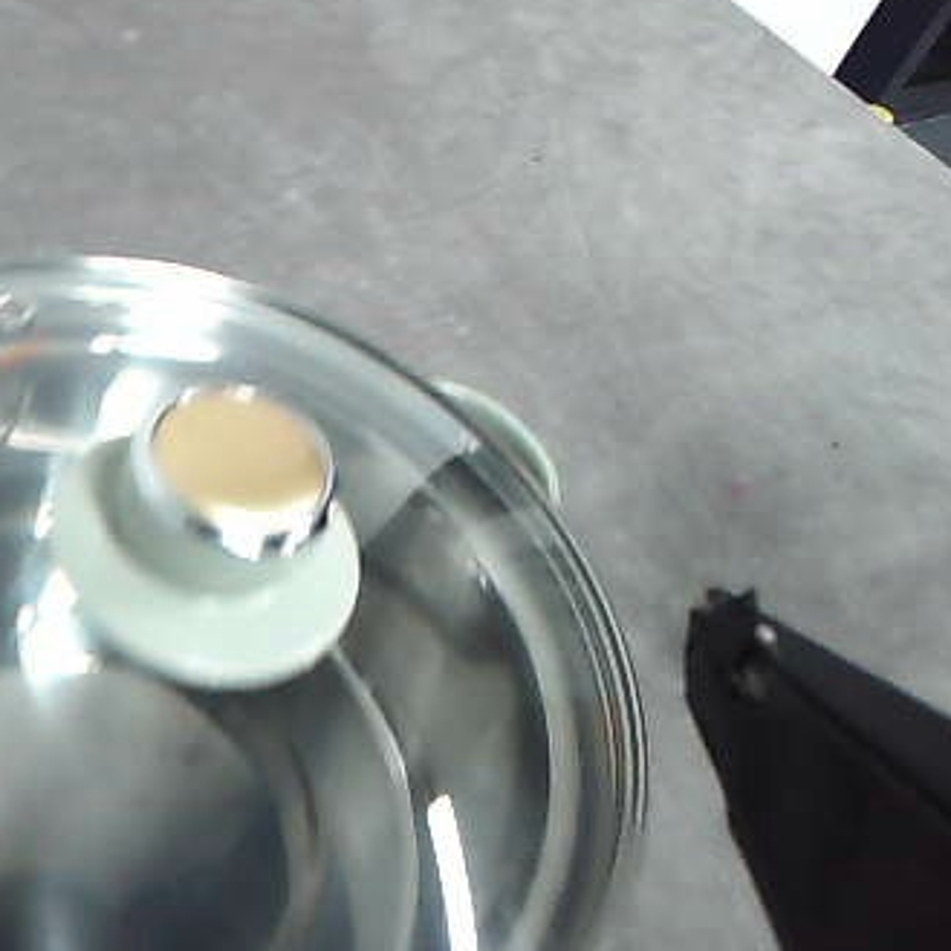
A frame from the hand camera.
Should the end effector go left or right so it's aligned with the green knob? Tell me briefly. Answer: It's left for the green knob.
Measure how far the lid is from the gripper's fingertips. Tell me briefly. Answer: I estimate 14.4 centimetres.
